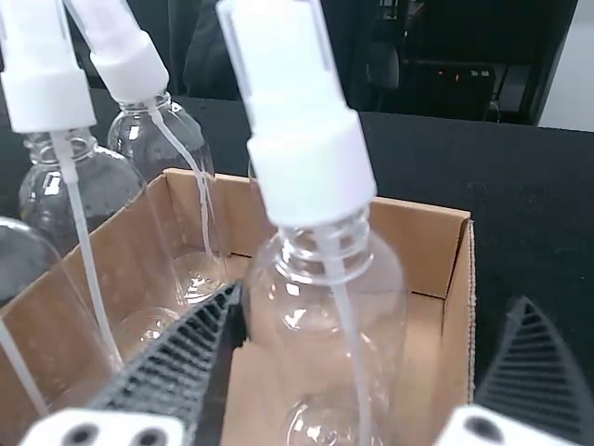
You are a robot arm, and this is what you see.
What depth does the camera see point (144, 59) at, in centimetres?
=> 15.4
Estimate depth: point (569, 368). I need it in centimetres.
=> 8.4
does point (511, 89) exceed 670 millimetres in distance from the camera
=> Yep
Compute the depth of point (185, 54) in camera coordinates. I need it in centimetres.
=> 57.1
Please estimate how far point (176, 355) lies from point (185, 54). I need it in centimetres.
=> 55.2
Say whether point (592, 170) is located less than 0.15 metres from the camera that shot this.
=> Nope
